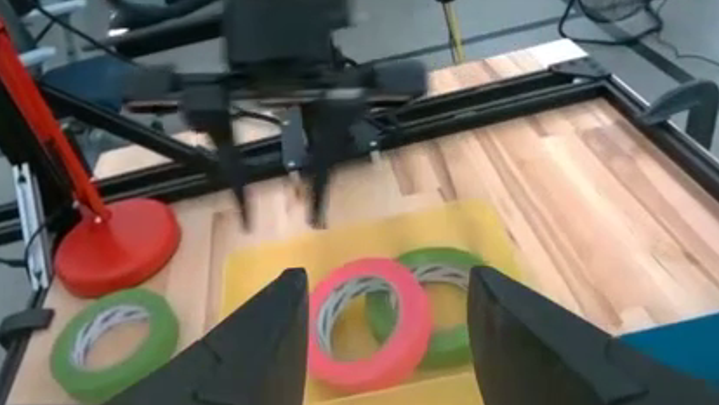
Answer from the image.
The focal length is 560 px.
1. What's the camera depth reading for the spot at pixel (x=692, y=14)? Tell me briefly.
272.3 cm, roughly.
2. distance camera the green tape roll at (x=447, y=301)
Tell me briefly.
Close to 52.6 cm.
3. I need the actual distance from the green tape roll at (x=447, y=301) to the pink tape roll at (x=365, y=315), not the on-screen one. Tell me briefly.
Somewhere around 7.7 cm.
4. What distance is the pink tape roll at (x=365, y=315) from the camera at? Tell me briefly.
Estimated at 52.2 cm.
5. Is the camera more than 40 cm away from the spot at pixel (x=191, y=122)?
Nope
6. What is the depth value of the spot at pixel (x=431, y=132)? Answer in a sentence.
Its depth is about 74.4 cm.
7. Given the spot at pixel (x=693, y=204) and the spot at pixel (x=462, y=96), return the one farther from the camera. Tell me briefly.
Farther: the spot at pixel (x=462, y=96)
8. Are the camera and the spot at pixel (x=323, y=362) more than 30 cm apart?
Yep
